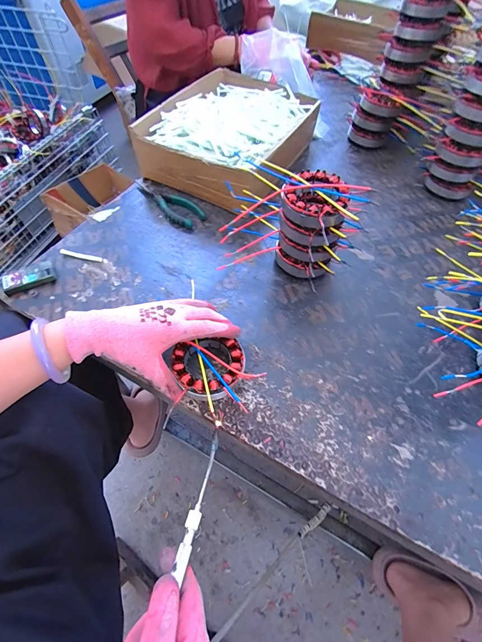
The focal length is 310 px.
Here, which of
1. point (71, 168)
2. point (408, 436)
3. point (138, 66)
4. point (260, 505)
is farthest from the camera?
point (71, 168)

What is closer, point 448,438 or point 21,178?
point 448,438

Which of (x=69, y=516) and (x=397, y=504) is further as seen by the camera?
(x=69, y=516)

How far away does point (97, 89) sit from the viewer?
5.614 feet

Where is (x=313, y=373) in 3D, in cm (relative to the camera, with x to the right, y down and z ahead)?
(9.2, 6.7, 39.8)

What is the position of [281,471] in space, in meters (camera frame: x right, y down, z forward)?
(0.109, 0.404, 0.839)

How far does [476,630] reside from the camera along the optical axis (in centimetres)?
51.2

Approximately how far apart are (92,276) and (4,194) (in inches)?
30.01

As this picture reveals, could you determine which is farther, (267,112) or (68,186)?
(68,186)

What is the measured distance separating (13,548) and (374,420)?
40.6 cm

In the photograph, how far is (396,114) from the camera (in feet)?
2.120

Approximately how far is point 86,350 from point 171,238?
0.875ft

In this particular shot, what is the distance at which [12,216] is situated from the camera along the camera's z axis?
0.988m

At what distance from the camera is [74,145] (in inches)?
45.07

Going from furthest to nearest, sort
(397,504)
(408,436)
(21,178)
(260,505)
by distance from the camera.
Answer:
1. (21,178)
2. (260,505)
3. (408,436)
4. (397,504)

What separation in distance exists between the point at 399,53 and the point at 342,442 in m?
0.767

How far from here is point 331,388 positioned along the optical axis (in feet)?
1.273

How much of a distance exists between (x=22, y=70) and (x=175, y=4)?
809mm

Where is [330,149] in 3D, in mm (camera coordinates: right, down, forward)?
(199, -381, 695)

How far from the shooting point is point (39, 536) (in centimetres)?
33.7

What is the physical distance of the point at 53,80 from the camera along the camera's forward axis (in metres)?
1.191

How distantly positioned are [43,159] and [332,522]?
4.429 ft

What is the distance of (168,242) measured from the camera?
1.679 feet
